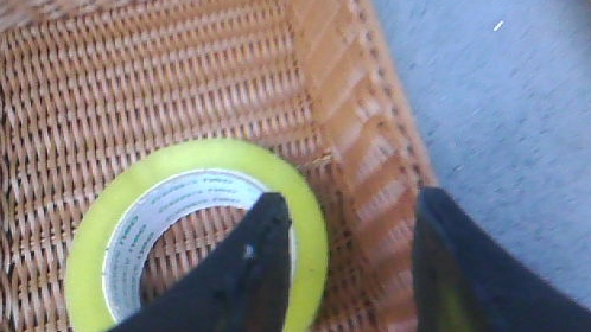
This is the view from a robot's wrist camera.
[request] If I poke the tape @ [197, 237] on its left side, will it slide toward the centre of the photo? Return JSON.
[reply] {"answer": "yes"}
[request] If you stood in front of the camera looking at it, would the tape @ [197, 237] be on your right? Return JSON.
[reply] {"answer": "yes"}
